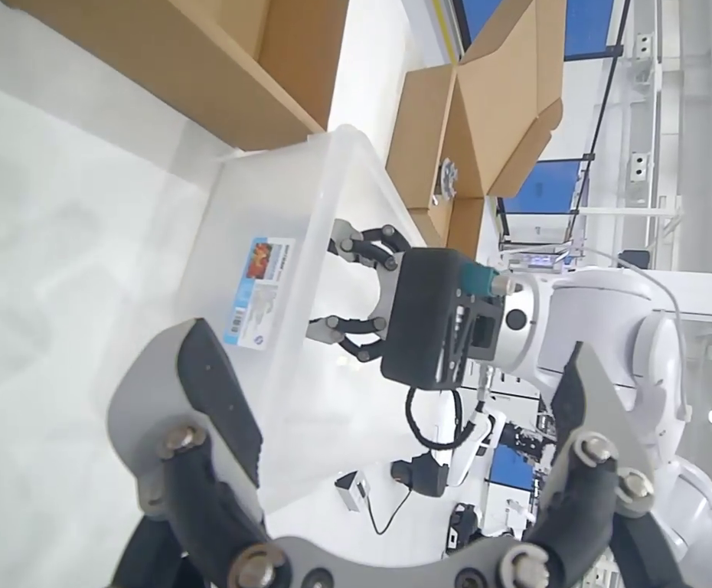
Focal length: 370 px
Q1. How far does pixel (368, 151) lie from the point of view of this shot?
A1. 23 centimetres

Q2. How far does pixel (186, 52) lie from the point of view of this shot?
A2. 17 centimetres

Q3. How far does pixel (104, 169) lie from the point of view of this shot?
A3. 20 centimetres

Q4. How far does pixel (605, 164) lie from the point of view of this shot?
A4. 449 centimetres

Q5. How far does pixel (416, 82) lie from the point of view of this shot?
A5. 50 centimetres

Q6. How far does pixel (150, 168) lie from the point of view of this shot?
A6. 22 centimetres

